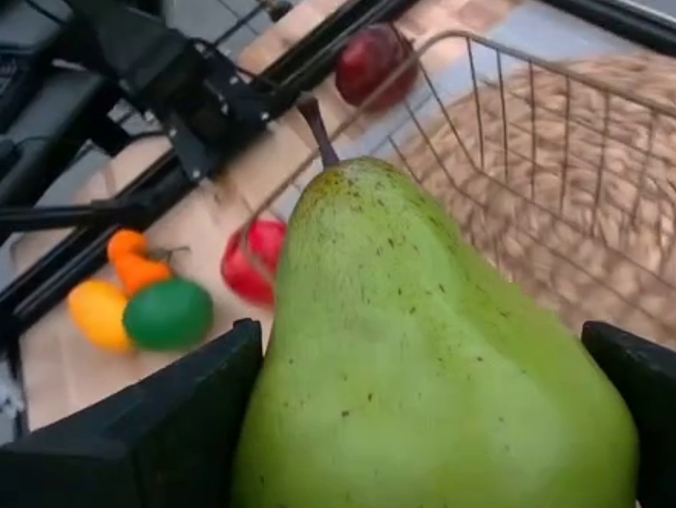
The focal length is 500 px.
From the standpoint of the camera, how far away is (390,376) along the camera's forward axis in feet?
0.249

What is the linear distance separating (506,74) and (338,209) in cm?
45.1

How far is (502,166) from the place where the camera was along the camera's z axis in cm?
42.9

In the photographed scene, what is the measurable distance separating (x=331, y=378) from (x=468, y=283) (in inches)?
1.11

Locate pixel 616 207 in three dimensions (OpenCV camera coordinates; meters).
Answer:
(0.214, -0.035, 0.361)

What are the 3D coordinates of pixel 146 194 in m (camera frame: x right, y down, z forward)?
(-0.233, -0.073, 0.630)

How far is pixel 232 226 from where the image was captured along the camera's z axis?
0.571 metres

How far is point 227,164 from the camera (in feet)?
2.060

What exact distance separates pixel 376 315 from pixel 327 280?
1.2cm

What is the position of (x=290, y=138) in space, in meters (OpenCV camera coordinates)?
(-0.055, -0.136, 0.596)

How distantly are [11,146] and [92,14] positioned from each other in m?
0.344

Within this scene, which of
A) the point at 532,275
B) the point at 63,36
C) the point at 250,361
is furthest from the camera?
the point at 63,36

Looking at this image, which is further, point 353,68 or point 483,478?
point 353,68

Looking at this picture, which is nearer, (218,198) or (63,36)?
(218,198)

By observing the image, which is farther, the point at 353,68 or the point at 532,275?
the point at 353,68

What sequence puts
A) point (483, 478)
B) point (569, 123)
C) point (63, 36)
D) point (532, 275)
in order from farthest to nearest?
point (63, 36) > point (569, 123) > point (532, 275) > point (483, 478)

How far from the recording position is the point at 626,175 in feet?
1.214

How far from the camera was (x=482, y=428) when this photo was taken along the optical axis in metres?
0.069

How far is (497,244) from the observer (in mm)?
395

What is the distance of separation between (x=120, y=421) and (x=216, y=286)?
1.580ft

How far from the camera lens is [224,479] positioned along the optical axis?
0.285 feet

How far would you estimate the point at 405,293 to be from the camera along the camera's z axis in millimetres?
82

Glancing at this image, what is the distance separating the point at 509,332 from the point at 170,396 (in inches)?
2.06
